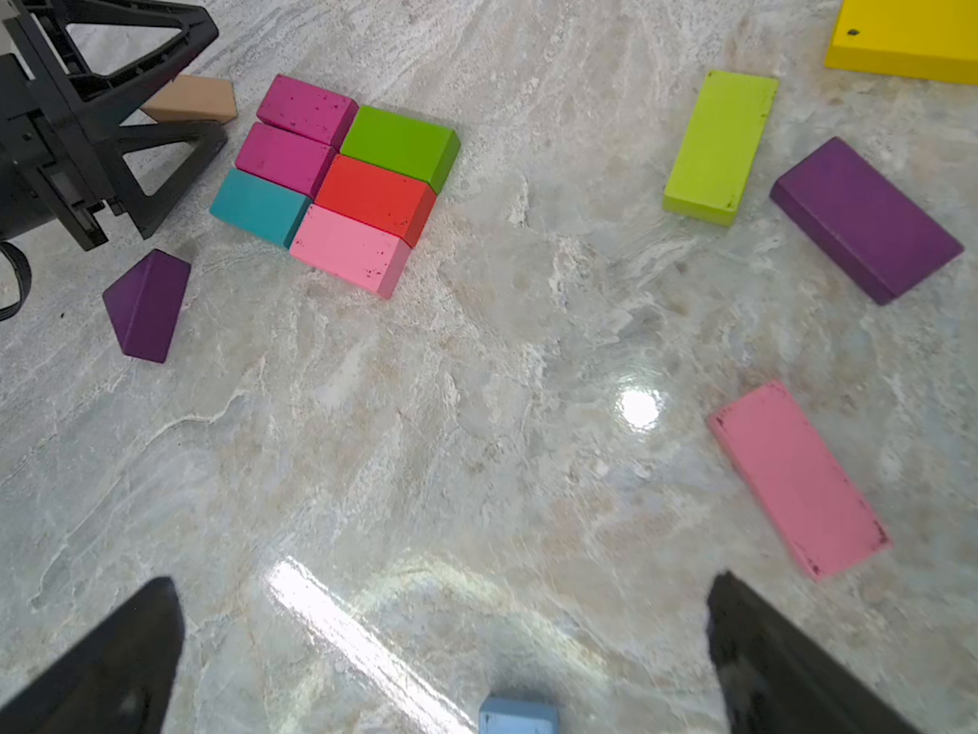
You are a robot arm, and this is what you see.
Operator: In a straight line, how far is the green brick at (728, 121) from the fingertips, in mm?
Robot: My estimate: 220 millimetres.
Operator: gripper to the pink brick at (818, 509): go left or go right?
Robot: Right, judging by the image.
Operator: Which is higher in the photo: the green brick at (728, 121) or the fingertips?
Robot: The green brick at (728, 121) is higher in the photo.
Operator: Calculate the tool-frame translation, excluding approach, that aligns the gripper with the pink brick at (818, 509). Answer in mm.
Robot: The gripper should go 128 millimetres right and 58 millimetres down.
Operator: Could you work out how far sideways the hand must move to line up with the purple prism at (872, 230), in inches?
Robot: About 6.3 inches right, I think.
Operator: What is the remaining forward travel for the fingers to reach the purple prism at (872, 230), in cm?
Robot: Roughly 13.4 centimetres.
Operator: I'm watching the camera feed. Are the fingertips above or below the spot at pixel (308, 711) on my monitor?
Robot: In the picture, the fingertips are above the spot at pixel (308, 711).
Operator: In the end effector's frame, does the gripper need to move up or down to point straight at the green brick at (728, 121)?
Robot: It's up.
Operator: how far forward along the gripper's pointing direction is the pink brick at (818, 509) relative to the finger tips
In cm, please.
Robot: About 7.7 centimetres.
